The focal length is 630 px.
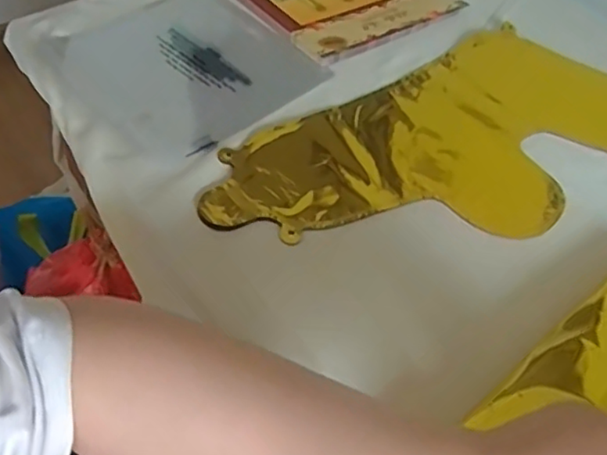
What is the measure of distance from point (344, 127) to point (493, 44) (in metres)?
0.212

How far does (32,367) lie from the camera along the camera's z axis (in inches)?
11.49

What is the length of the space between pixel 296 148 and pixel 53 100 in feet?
0.732

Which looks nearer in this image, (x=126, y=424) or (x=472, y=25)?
(x=126, y=424)

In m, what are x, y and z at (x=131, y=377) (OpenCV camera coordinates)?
(-0.085, 0.074, 0.303)

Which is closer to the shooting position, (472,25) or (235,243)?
(235,243)

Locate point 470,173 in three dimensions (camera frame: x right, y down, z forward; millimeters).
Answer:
(134, -45, 528)

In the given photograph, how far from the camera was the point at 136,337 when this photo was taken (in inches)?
12.11

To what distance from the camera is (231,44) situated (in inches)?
24.15

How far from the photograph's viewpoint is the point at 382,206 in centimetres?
49.5

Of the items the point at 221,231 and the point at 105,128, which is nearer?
the point at 221,231

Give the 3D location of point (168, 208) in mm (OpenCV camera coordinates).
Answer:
(-104, -15, 470)

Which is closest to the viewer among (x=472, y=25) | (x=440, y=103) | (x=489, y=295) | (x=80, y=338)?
(x=80, y=338)

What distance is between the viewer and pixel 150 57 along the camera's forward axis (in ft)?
1.915

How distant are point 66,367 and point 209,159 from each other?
245 millimetres

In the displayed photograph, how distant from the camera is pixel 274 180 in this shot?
49.2cm

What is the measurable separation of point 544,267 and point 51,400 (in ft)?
1.143

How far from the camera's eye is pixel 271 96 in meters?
0.569

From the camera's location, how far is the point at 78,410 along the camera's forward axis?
1.003 feet

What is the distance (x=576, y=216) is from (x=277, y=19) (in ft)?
1.121

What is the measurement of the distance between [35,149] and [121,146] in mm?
1713

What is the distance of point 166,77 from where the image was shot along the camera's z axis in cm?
57.1

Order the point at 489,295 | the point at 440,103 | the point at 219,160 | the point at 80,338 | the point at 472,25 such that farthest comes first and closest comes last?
1. the point at 472,25
2. the point at 440,103
3. the point at 219,160
4. the point at 489,295
5. the point at 80,338
